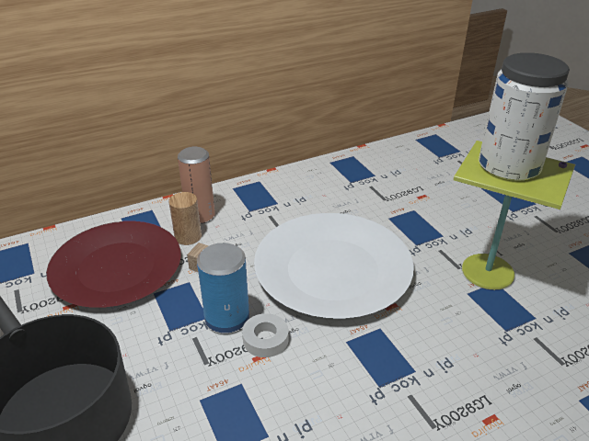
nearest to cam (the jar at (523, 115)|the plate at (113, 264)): the jar
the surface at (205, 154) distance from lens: 97.5 cm
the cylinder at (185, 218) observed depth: 95.8 cm
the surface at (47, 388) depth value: 75.4 cm
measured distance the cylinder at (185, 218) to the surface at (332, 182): 32.9 cm
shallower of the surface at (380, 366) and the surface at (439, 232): the surface at (380, 366)
